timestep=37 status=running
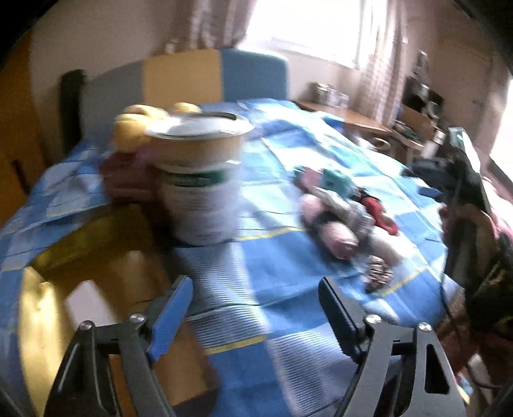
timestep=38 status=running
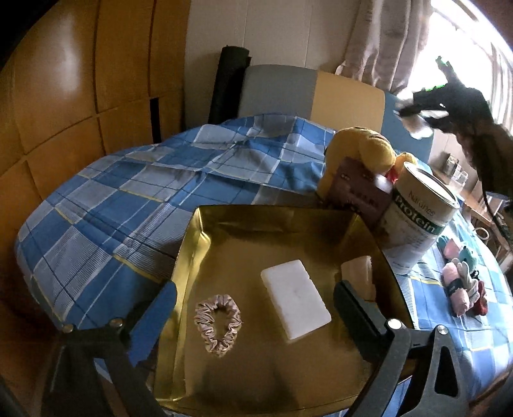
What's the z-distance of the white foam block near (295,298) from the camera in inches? 8.7 in
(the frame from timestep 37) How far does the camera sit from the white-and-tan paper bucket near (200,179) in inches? 8.2 in
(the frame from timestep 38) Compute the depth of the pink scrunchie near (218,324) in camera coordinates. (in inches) 8.0 in
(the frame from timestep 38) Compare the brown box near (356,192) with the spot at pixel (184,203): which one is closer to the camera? the brown box near (356,192)
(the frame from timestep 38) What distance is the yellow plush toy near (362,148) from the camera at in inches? 10.9 in
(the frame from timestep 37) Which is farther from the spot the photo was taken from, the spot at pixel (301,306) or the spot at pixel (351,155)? the spot at pixel (351,155)
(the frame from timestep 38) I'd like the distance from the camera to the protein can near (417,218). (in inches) 8.6 in
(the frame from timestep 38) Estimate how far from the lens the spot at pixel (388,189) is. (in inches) 10.3 in
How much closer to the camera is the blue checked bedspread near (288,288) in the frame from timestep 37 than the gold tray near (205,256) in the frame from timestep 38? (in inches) 1.7 in
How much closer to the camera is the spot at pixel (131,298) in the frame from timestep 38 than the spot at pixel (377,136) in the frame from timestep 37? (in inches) 31.8 in
